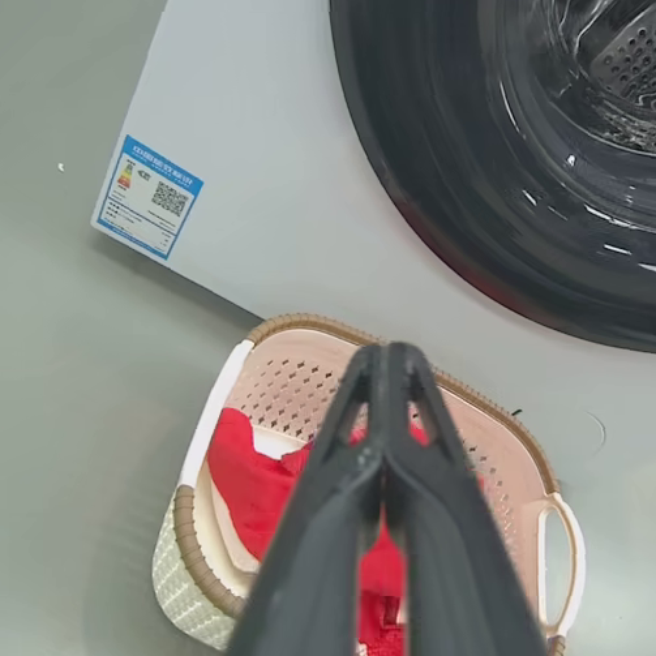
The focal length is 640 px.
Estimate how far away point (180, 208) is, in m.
0.539
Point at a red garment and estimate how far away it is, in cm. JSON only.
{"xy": [254, 479], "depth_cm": 48.0}
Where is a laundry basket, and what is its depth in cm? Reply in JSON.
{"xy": [278, 381], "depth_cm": 52.9}
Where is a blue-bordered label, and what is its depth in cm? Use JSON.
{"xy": [150, 194], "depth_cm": 53.6}
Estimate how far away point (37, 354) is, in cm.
52.2
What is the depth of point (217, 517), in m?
0.502
